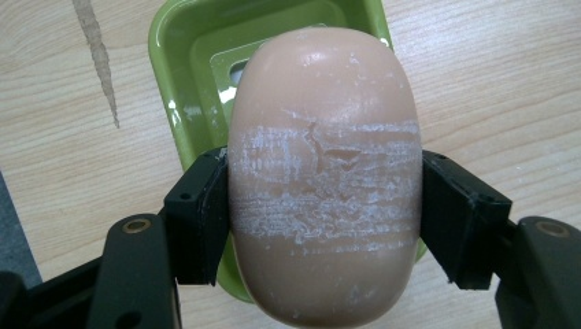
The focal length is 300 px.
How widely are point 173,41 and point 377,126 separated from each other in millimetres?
99

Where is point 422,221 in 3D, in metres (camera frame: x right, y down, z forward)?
(0.039, 0.017, 0.087)

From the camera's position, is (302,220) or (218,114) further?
(218,114)

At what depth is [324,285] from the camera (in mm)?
75

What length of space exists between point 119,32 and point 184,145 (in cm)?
8.5

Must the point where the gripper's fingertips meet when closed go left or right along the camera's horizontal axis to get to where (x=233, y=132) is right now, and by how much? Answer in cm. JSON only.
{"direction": "left", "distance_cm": 2.6}

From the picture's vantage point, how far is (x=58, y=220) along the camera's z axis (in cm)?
16.3

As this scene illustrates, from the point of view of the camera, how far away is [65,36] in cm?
15.7

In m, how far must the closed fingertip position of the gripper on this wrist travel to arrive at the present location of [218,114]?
0.065

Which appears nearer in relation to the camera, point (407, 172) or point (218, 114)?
point (407, 172)

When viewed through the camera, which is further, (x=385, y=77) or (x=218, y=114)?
(x=218, y=114)

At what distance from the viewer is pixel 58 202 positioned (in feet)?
0.533

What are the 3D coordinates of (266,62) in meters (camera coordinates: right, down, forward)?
(-0.006, -0.027, 0.080)

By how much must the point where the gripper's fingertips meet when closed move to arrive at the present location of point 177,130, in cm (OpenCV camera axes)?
(-5.6, -2.0, 0.8)

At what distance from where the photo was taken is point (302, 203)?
0.242ft

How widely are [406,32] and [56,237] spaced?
21.7 centimetres

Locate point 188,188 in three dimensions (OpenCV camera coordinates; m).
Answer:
(-0.025, 0.006, 0.073)

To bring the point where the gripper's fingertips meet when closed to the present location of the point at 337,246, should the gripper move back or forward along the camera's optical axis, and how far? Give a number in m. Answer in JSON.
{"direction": "back", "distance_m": 0.038}

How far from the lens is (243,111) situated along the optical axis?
7.9cm

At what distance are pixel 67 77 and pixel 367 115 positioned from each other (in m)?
0.166

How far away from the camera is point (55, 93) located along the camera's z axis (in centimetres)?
15.9

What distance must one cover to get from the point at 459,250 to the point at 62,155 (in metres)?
0.190

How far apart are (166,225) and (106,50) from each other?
0.133 meters

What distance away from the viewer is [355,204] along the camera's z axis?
73 mm

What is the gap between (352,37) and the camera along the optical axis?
81 mm
